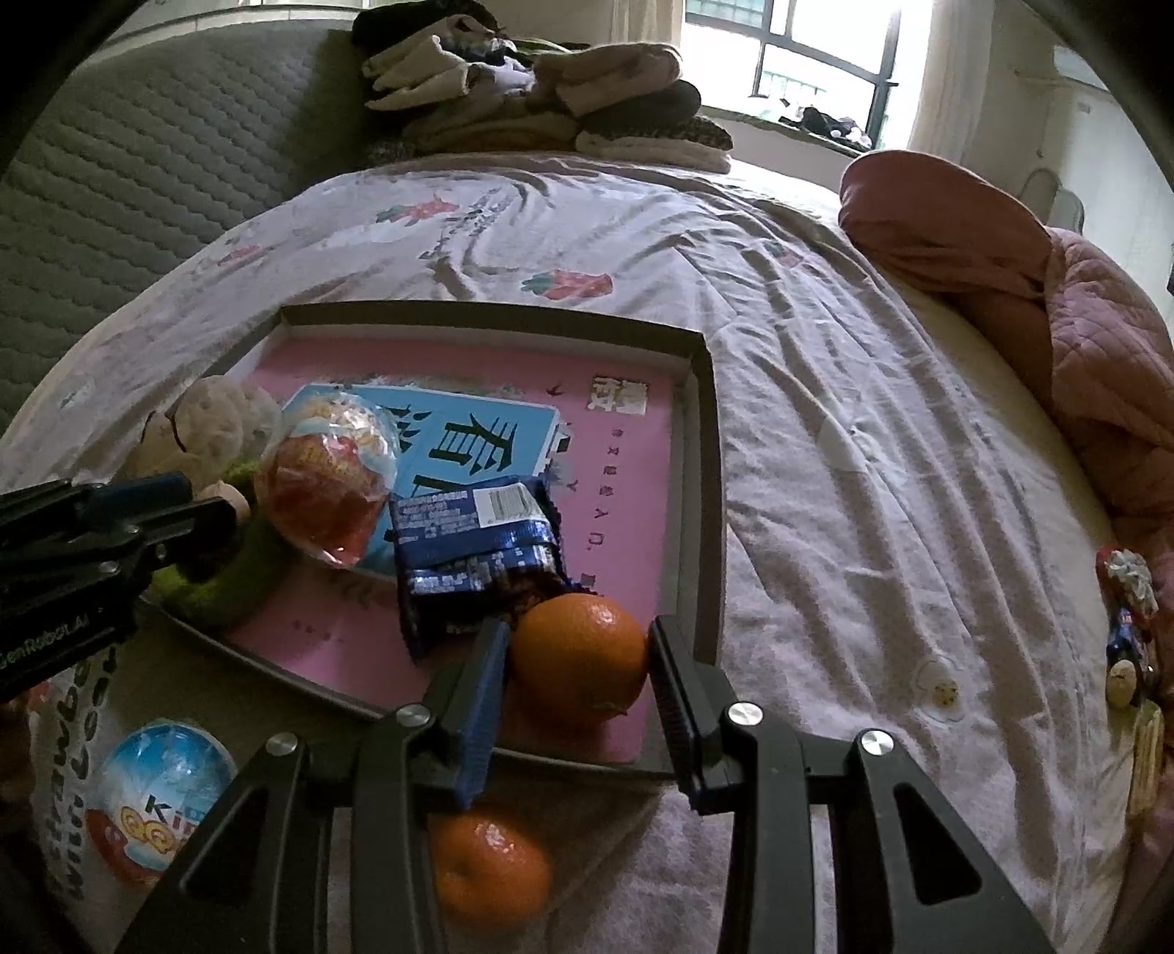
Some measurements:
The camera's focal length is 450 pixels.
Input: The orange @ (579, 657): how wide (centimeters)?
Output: 3.3 cm
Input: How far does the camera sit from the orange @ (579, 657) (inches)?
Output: 3.9 in
